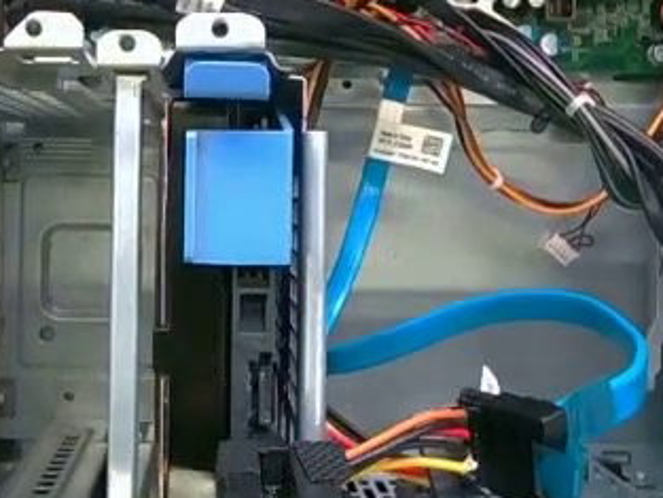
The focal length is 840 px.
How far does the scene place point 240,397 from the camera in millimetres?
170

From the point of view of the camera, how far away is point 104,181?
30.7 centimetres

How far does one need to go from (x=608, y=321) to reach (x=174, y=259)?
0.087m

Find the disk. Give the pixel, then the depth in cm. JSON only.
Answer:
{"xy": [238, 196], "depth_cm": 16.2}

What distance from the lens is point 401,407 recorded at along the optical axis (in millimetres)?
332

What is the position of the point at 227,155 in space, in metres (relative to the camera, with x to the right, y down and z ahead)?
(-0.020, -0.018, 0.162)

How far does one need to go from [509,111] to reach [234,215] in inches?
7.44

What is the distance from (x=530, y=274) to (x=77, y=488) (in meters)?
0.183

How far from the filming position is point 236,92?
0.157 metres

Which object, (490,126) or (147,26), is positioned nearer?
(147,26)

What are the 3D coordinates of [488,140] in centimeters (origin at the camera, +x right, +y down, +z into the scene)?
(5.8, -4.1, 32.4)

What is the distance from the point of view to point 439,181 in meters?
0.327

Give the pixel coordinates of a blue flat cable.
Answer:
[503,318]

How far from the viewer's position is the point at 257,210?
0.163 metres

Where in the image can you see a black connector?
(513, 431)

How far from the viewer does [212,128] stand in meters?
0.163

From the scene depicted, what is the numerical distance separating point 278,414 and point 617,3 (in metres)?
0.220

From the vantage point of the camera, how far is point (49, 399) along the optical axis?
0.310m

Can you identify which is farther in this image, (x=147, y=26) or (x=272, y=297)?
(x=147, y=26)

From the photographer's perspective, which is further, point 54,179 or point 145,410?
point 54,179
